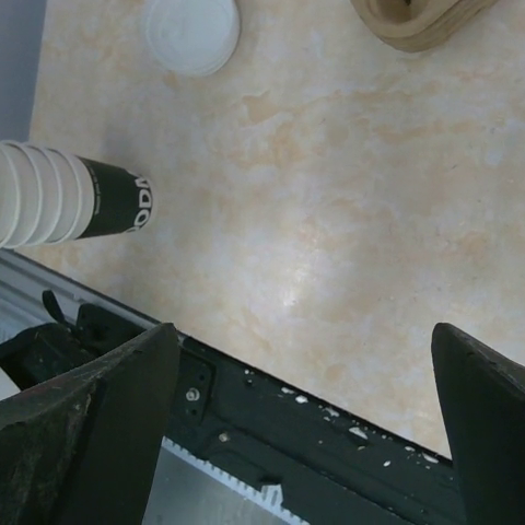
Centering the tool tip on the white lid calls for a sideways translation of 5 inches to the left.
